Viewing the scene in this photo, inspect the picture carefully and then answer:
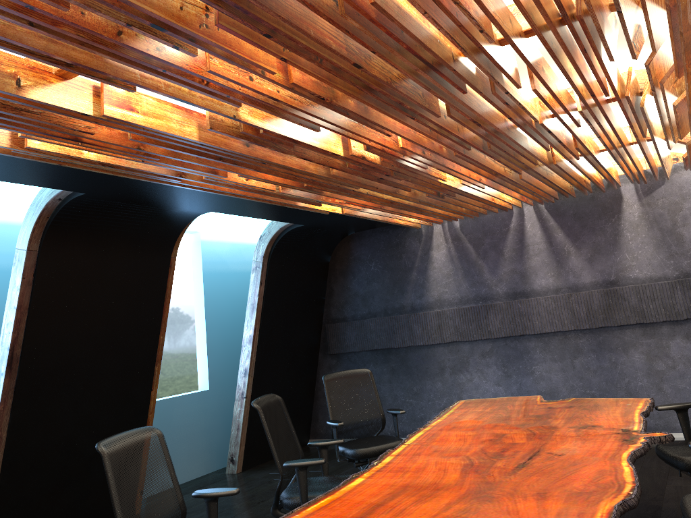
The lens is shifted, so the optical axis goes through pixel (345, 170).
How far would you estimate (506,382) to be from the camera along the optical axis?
7724 millimetres

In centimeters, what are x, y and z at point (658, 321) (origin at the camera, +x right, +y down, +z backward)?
(367, 177, -693)

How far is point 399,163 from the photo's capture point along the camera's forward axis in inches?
193

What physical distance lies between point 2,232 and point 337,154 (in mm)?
4098

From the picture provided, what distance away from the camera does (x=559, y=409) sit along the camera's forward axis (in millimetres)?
4779

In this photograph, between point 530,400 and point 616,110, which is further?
point 616,110

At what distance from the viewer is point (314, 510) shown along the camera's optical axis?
2.88 m

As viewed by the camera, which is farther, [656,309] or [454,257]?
[454,257]

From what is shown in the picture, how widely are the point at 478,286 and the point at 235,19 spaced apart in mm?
6523

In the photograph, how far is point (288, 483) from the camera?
4416 millimetres

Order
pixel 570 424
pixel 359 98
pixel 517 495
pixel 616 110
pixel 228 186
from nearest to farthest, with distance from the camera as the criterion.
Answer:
pixel 517 495 < pixel 359 98 < pixel 570 424 < pixel 228 186 < pixel 616 110

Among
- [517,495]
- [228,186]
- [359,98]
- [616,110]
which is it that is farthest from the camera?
[616,110]

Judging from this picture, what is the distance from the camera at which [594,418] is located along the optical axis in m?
4.26

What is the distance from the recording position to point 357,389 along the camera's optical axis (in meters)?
6.12

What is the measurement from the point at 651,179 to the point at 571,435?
173 inches

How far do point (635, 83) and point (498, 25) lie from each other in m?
1.94

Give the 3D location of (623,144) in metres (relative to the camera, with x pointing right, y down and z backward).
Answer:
(2.43, -0.22, -5.17)

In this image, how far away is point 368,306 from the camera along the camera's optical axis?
893 cm

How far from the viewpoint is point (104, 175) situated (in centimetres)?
465

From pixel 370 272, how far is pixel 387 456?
5145mm

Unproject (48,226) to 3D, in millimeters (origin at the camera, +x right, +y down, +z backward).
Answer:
(-2666, 503, -5308)

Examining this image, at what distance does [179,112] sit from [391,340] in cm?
595

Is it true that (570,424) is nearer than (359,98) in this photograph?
No
